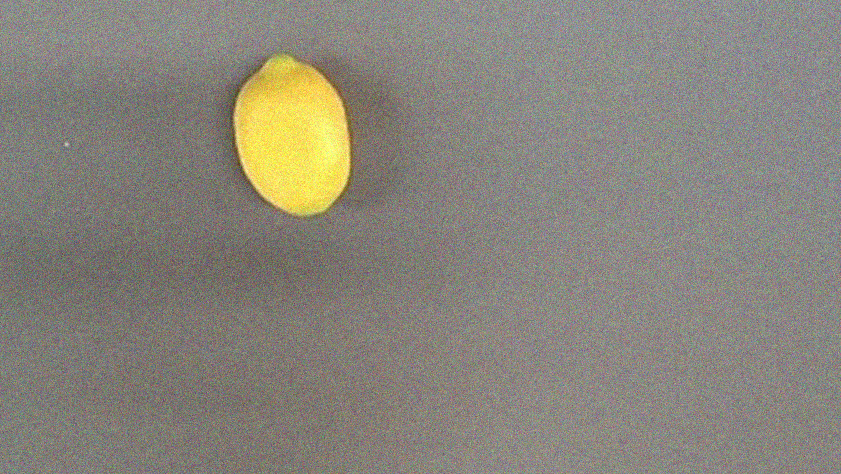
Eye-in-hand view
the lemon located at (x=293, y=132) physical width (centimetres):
6.4
